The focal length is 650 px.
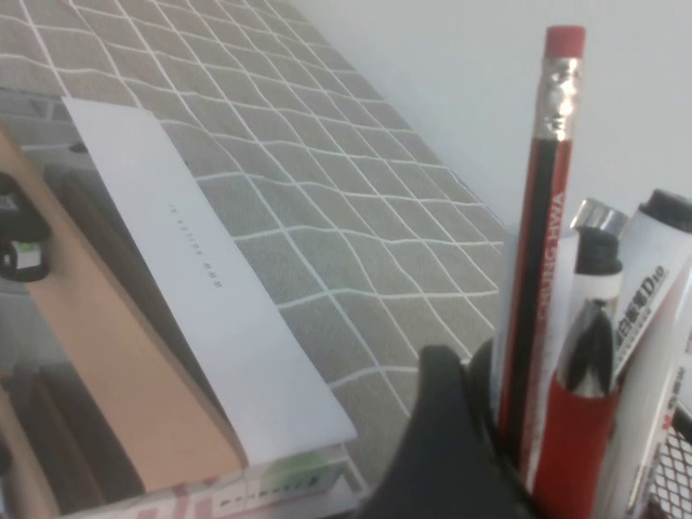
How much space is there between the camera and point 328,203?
395 mm

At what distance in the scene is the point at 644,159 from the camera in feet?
1.434

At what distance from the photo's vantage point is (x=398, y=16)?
60.4 centimetres

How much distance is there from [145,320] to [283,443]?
0.063 meters

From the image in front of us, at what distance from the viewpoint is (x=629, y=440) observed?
172 mm

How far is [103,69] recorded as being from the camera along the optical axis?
391 millimetres

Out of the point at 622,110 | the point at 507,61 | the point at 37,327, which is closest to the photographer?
the point at 37,327

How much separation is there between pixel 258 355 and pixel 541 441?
126mm

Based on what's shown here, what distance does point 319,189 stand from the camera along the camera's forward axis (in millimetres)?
404

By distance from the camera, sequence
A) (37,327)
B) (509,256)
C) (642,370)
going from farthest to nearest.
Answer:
(37,327) > (642,370) > (509,256)

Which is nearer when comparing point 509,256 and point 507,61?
point 509,256

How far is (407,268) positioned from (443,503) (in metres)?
0.320

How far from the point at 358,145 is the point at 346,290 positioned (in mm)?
196

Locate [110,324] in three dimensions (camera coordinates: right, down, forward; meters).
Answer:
(-0.074, 0.019, 0.215)

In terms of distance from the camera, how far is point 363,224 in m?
0.397

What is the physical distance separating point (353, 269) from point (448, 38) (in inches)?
11.94

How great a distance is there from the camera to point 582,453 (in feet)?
0.387

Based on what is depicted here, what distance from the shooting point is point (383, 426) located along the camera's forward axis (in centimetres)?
26.6

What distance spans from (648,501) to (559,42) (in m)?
0.128

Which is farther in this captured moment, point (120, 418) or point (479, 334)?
point (479, 334)

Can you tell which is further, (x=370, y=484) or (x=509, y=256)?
(x=370, y=484)

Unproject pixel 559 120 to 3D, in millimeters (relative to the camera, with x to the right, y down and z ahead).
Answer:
(39, -26, 116)

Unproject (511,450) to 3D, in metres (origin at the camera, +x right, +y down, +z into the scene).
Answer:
(0.035, 0.037, 0.133)
